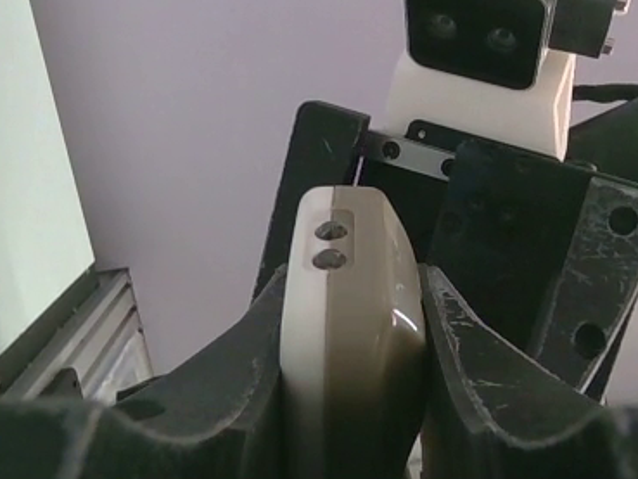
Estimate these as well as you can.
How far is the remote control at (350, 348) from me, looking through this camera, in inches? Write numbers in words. four inches
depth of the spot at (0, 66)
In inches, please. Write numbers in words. twenty-three inches
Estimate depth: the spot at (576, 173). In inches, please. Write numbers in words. seven inches
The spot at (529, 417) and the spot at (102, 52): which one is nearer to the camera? the spot at (529, 417)
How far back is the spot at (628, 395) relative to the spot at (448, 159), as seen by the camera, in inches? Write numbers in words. twenty-five inches
